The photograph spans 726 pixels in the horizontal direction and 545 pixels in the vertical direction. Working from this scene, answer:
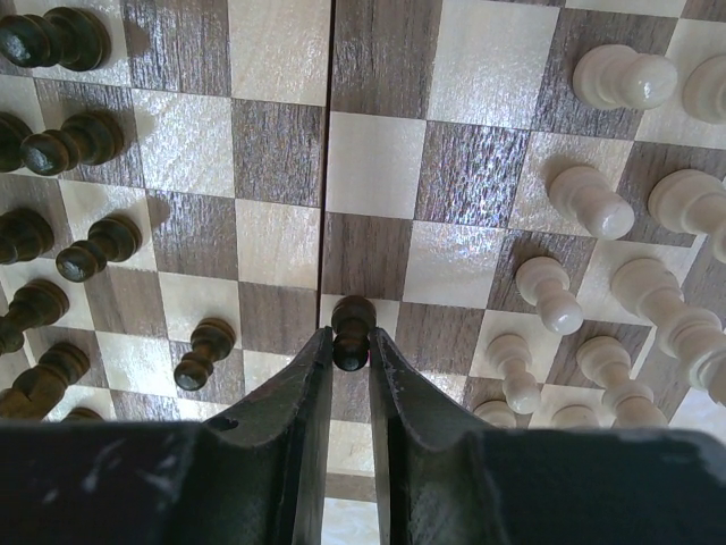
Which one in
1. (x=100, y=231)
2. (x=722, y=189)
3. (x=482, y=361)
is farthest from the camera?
(x=482, y=361)

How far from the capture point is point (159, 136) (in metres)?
0.135

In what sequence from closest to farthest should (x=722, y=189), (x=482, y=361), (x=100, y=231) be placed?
(x=722, y=189) < (x=100, y=231) < (x=482, y=361)

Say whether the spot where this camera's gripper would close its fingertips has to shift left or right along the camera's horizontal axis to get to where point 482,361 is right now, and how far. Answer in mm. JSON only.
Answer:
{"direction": "right", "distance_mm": 49}

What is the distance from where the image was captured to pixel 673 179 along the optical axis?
0.127m

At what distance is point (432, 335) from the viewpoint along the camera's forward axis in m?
0.163

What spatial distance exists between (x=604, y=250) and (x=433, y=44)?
8.4 cm

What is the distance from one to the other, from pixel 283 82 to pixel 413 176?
46 millimetres

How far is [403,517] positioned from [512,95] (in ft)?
0.360

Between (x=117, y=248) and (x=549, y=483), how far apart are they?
0.480ft

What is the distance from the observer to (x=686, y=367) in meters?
0.110

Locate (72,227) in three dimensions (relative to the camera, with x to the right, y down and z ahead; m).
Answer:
(-0.101, -0.017, 0.153)

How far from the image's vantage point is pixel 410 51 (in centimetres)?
11.9

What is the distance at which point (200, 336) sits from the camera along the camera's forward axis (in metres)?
0.160

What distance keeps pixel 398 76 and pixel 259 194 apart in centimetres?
5.5

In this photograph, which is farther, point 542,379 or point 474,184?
point 542,379

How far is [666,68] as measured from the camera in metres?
0.094

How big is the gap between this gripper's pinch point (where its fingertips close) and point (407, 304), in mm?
23

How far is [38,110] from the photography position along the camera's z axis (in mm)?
134

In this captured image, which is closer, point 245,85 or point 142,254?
point 245,85

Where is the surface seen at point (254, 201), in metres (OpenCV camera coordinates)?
(-0.035, -0.024, 0.143)

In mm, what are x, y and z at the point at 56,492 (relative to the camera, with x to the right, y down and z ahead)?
(-21, 15, 31)

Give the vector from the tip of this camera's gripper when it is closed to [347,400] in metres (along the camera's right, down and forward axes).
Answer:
(-0.002, 0.030, 0.032)

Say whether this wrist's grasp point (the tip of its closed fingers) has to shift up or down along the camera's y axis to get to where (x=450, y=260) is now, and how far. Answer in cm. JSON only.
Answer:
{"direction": "up", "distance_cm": 2.5}

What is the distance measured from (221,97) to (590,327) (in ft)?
0.472

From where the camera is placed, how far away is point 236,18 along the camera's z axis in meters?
0.118
